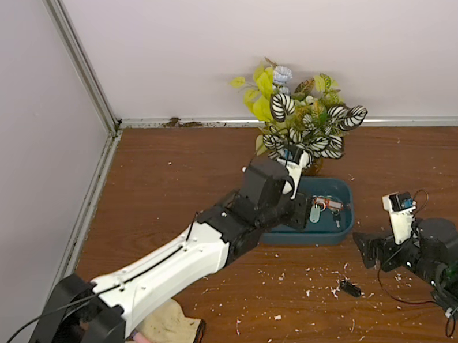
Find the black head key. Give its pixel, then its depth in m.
(348, 287), 0.909 m
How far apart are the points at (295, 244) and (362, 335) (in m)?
0.247
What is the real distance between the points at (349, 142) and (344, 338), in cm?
41.5
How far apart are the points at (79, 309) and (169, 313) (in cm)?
44.6
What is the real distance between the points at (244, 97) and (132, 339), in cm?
57.3
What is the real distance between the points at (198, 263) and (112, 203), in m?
0.647
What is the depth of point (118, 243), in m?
1.003
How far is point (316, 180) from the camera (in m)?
1.119
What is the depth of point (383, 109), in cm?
123.7
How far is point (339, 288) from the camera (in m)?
0.915
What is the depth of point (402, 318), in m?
0.875
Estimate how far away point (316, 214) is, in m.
1.028
